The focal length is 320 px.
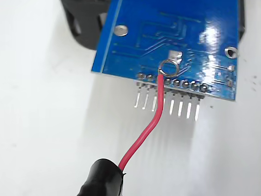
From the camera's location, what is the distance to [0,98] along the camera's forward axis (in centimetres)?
27.1

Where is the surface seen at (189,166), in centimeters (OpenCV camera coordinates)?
(4.6, 5.3, 23.9)

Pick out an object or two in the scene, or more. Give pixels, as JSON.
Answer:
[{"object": "blue circuit board", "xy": [178, 19]}, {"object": "red wire", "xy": [144, 133]}, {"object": "black sleeve", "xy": [99, 186]}]

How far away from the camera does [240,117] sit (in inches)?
9.78

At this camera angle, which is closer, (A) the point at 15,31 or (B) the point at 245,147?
(B) the point at 245,147

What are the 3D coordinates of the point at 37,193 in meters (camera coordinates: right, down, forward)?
(-0.078, 0.079, 0.239)

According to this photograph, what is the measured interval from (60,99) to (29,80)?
0.04 m

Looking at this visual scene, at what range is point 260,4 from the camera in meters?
0.29

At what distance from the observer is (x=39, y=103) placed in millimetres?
266

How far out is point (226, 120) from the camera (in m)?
0.25

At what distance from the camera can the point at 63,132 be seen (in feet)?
0.84

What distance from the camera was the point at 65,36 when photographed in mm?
287

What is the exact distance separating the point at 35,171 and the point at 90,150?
52 millimetres

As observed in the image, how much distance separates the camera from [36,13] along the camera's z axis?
0.30 m

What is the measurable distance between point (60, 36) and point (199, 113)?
0.14m

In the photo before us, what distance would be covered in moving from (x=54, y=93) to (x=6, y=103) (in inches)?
1.94
